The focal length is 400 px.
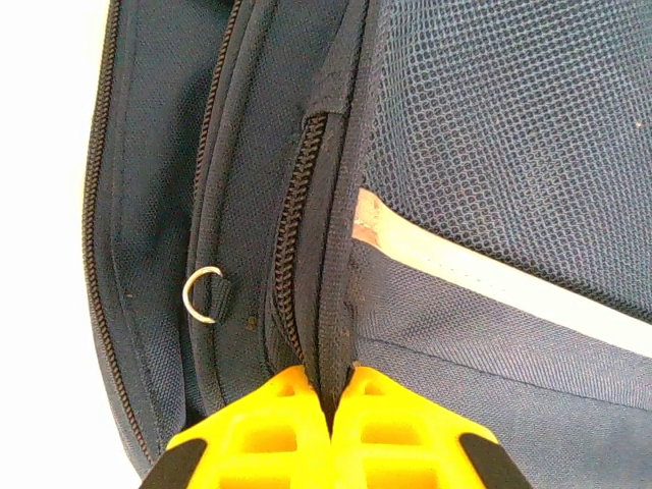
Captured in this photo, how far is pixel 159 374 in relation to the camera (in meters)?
0.112

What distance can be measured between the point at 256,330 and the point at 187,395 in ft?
0.110

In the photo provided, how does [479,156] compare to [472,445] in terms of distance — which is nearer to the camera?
[472,445]

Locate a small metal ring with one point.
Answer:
[203, 295]

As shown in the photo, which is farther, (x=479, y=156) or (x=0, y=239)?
(x=0, y=239)

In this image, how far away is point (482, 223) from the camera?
0.320 feet

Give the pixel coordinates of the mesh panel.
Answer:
(509, 122)

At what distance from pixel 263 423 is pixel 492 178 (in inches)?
2.95

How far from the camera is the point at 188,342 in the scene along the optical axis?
0.378 feet

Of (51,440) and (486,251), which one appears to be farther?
(51,440)

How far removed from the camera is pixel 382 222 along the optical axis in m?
0.093

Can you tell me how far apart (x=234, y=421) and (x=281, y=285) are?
0.099ft

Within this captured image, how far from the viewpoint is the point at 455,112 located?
9.3cm

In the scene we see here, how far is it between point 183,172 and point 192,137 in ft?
0.034

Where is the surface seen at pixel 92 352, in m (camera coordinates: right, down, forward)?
(-0.086, 0.040, 0.147)

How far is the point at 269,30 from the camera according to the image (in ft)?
0.322

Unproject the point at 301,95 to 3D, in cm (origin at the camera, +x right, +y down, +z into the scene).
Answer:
(-0.6, -3.7, 9.8)

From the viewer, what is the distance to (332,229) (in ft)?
0.264

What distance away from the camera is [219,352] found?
0.362ft
